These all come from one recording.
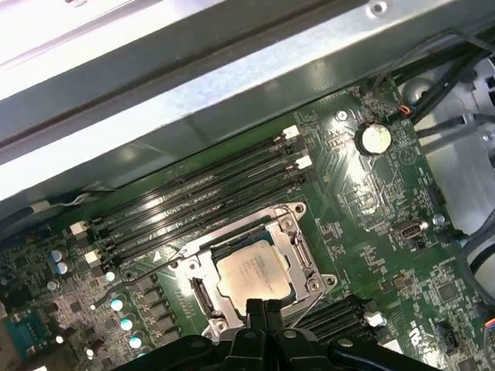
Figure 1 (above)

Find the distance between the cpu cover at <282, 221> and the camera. 21.4 cm from the camera.
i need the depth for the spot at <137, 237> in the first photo Somewhere near 21.4 cm.
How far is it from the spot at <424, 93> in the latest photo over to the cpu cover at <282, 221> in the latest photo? Around 14.2 cm.
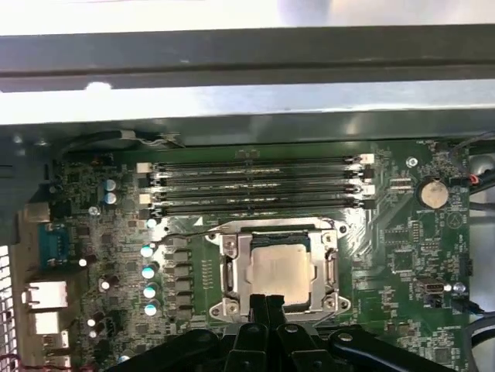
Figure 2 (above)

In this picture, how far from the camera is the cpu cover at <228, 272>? Somewhere near 21.6 cm.
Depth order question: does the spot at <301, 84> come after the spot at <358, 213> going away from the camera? no
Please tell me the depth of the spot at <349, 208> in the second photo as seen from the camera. 22.1 cm or so.
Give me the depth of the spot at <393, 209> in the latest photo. It's about 22.3 cm away.
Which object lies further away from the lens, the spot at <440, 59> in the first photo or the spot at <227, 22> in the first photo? The spot at <440, 59> in the first photo is further.
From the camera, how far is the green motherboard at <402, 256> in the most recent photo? Roughly 22.5 cm.
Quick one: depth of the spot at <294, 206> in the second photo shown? Somewhere near 21.9 cm.
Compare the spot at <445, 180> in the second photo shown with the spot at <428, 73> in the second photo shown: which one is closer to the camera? The nearer one is the spot at <428, 73> in the second photo shown.
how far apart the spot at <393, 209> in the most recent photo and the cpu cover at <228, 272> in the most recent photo Estimated: 12.8 cm.
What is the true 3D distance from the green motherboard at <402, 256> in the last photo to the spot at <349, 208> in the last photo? That's roughly 5.4 cm.
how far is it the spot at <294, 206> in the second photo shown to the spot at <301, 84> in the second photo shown roughly 15.6 cm
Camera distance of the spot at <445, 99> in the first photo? About 24.0 cm from the camera.
